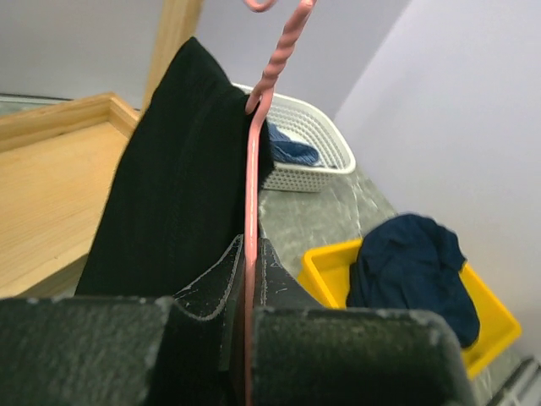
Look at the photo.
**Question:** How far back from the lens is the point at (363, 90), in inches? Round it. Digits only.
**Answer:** 34

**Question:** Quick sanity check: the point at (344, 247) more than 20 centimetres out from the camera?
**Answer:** Yep.

